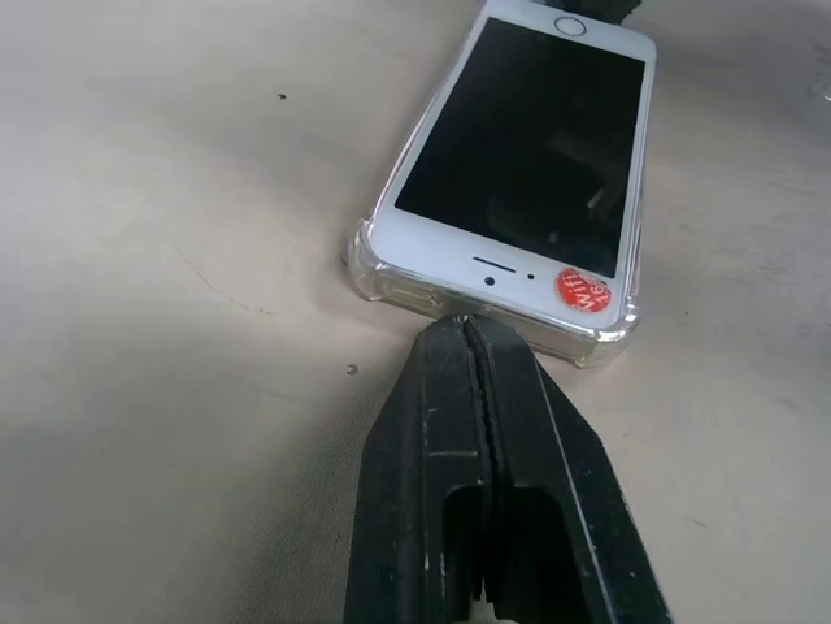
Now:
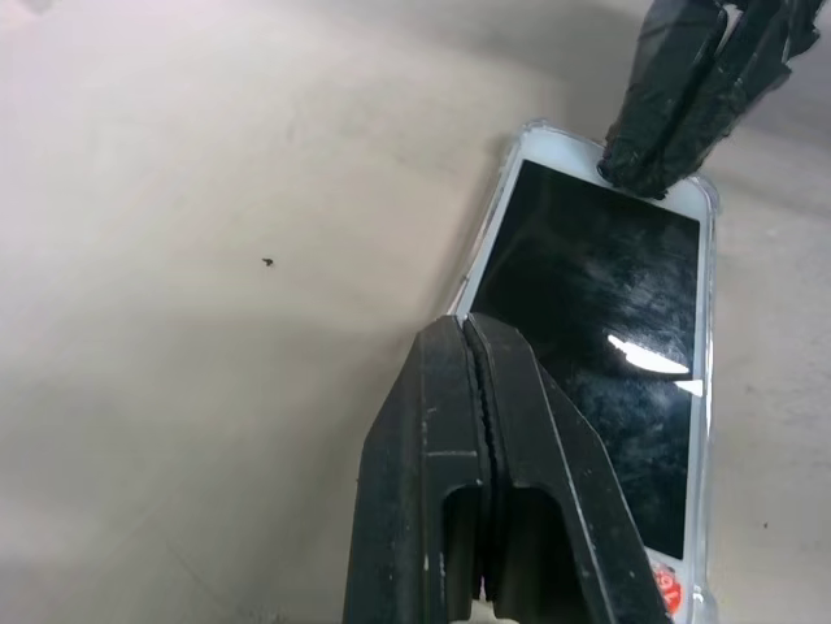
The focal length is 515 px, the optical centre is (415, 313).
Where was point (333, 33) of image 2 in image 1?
out of view
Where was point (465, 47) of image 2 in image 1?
out of view
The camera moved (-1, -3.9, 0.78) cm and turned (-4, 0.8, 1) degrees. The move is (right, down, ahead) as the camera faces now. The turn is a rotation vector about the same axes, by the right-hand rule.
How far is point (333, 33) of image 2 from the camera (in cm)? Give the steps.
Match in image 1: out of view, so can't triangulate
Depth by eye ≈ 15.3 cm
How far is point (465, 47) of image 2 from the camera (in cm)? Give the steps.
Match in image 1: out of view, so can't triangulate
Depth by eye ≈ 15.7 cm
